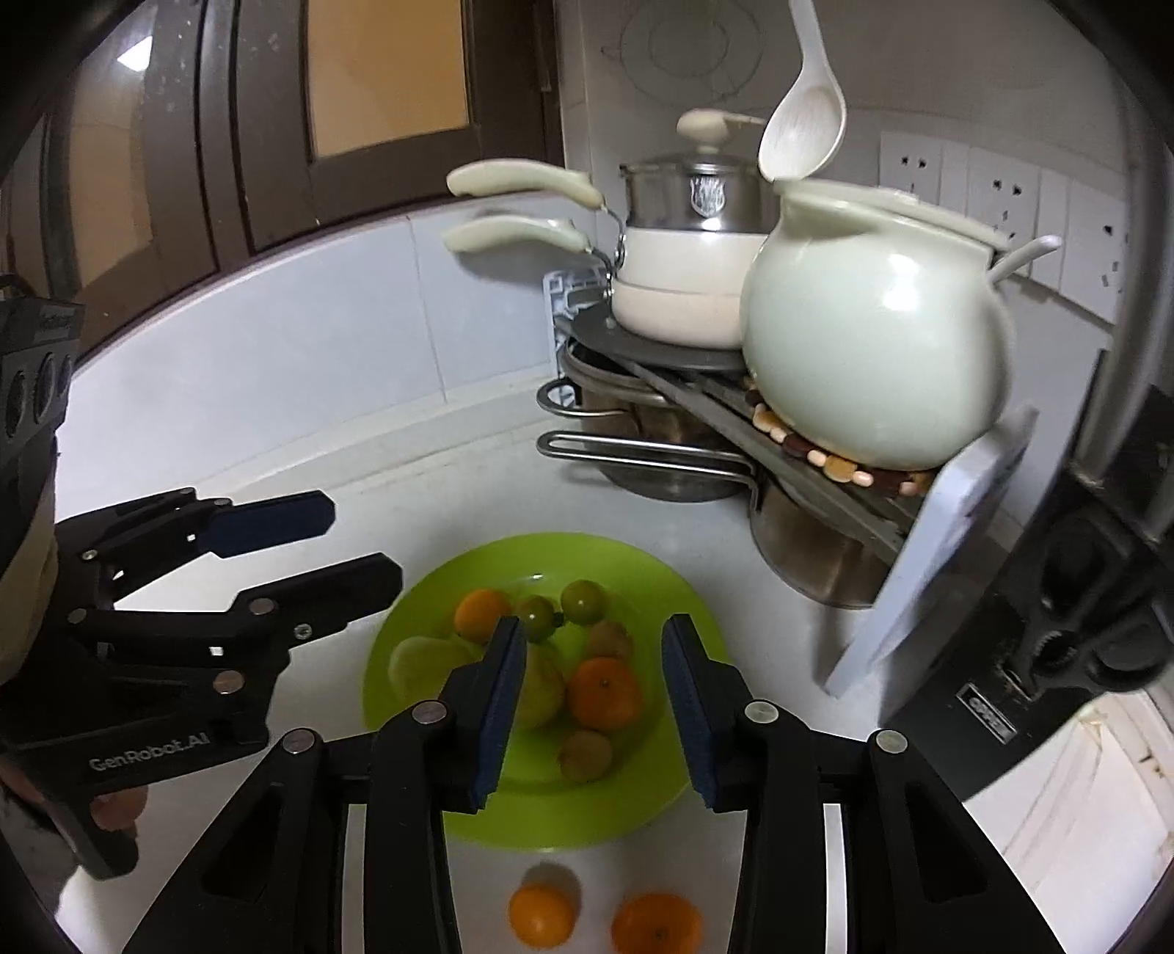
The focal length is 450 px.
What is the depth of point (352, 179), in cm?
32.8
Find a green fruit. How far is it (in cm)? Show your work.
Location: (585, 601)
Edges: (560, 602), (607, 602)
Span in pixels = 607 − 560 = 47 px
True span ≈ 2.9 cm
Distance from the camera = focal length × true span ÷ span in pixels = 450 × 2.9 ÷ 47 = 27.8 cm
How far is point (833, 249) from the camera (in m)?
0.14
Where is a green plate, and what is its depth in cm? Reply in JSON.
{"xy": [536, 809], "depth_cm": 19.0}
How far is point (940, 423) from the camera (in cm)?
14.9
